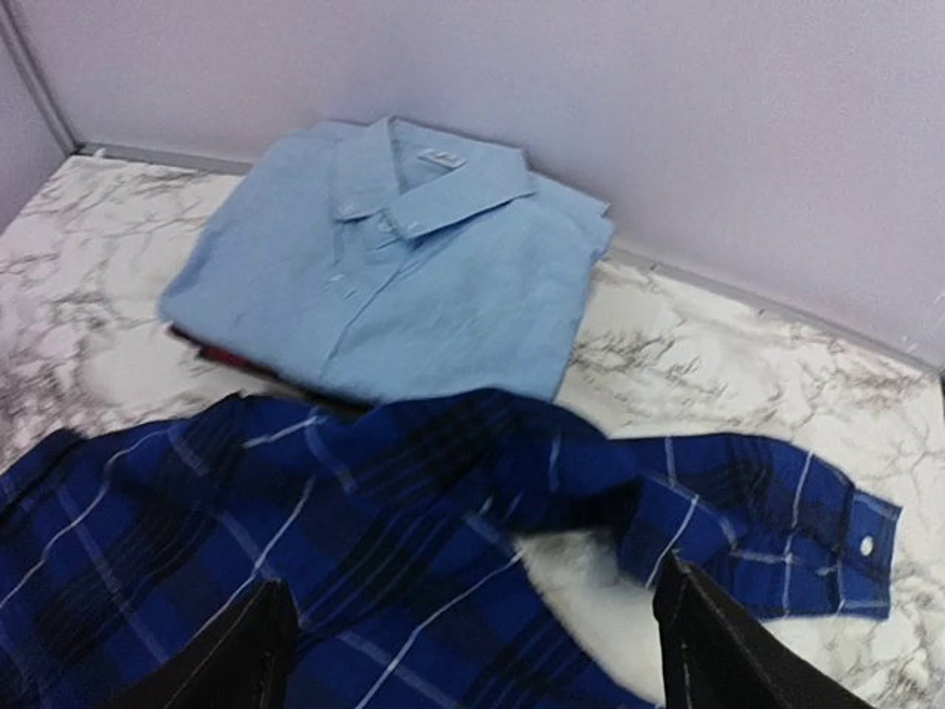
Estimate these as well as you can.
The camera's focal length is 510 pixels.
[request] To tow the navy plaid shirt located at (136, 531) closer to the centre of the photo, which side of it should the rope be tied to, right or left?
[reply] right
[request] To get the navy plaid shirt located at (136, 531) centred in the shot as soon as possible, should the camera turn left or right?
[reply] left
